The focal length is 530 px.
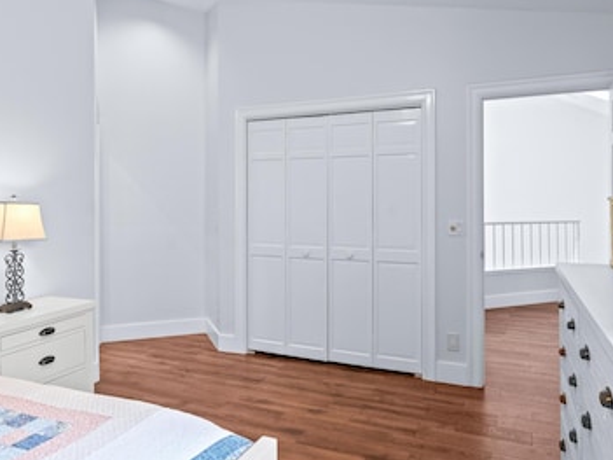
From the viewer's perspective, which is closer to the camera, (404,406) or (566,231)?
(404,406)

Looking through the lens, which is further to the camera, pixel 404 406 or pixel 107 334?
pixel 107 334

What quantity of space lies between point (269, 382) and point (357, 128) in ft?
6.32

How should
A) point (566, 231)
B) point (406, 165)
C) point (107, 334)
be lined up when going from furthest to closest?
point (566, 231) → point (107, 334) → point (406, 165)

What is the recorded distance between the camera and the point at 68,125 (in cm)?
338

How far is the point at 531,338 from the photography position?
4922 mm

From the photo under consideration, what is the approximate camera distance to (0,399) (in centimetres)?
161

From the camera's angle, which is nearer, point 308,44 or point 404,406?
point 404,406

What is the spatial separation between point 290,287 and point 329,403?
111cm

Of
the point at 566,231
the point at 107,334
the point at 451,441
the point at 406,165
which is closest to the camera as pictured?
the point at 451,441

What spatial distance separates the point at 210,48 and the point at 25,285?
2.49 metres

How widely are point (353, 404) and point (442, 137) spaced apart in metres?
1.85

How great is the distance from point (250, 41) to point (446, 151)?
70.5 inches

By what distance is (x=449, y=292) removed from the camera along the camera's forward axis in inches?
146

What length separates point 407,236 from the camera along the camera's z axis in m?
3.83

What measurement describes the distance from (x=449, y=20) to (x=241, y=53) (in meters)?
1.64

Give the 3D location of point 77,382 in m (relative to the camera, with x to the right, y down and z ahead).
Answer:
(-1.27, 0.83, 2.96)

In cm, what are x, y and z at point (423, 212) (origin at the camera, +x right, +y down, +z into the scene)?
(82, -13, 374)

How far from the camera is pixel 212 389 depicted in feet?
11.8

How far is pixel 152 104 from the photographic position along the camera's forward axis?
14.9 feet

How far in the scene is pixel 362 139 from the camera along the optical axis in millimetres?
3924

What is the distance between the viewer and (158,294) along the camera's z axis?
185 inches

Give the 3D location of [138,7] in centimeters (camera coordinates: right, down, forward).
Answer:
(-144, -190, 435)
